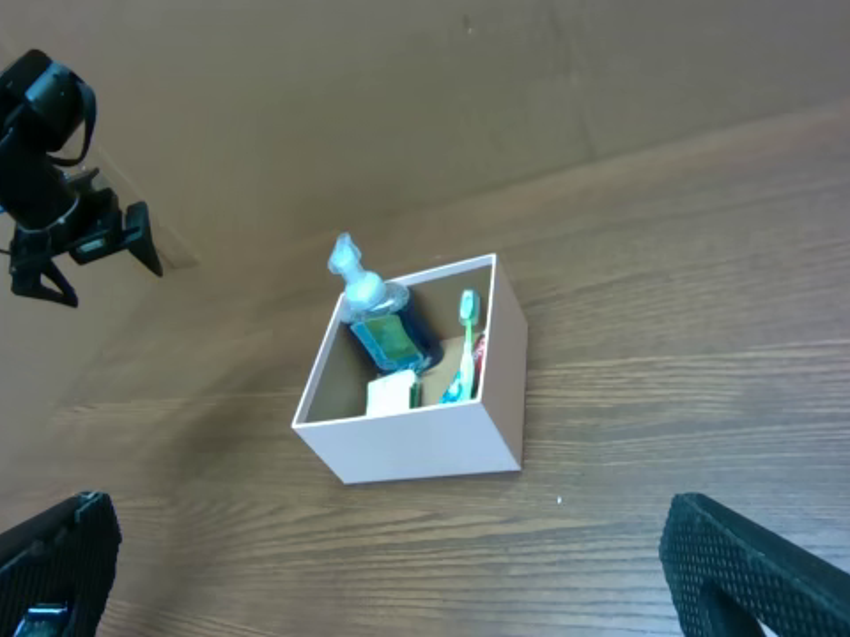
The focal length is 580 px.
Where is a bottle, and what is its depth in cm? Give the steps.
Position in the image: (399, 342)
Edges: (350, 329), (405, 286)
Size in pixels = √((405 - 350)² + (329 - 286)²) = 70 px
Actual size ≈ 7.4 cm
Distance from the camera = focal length × actual size / size in pixels = 580 × 7.4 / 70 = 61.3 cm
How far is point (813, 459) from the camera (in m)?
0.399
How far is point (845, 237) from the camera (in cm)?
51.8
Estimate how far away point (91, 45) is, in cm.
90.2
